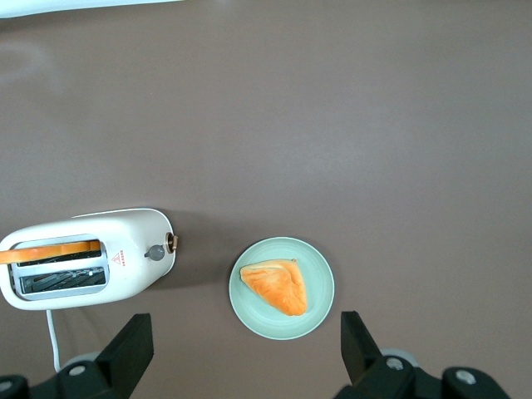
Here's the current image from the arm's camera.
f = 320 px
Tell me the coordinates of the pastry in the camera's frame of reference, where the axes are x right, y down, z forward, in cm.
(0.9, 15.8, 58.3)
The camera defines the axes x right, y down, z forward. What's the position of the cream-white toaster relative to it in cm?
(-20.2, 4.4, 48.6)
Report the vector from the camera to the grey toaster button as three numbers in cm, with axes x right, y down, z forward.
(-17.3, 8.0, 48.2)
